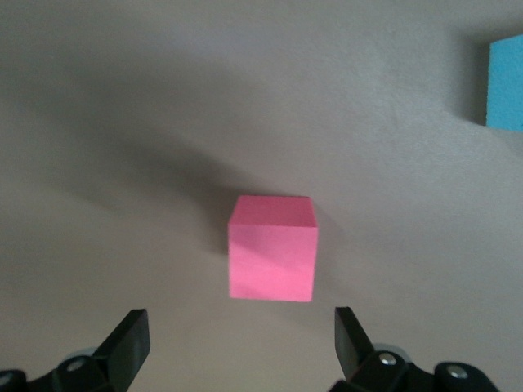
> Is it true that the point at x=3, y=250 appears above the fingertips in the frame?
Yep.
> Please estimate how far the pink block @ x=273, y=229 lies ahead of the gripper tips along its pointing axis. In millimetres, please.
41 millimetres.
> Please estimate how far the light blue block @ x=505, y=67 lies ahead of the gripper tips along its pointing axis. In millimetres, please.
56 millimetres.
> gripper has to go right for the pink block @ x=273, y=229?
Yep.
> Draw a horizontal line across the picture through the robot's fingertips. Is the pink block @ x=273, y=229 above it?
Yep.
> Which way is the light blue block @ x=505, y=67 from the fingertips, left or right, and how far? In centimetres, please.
17.0 centimetres right.
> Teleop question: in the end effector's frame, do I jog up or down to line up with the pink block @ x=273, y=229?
Up.
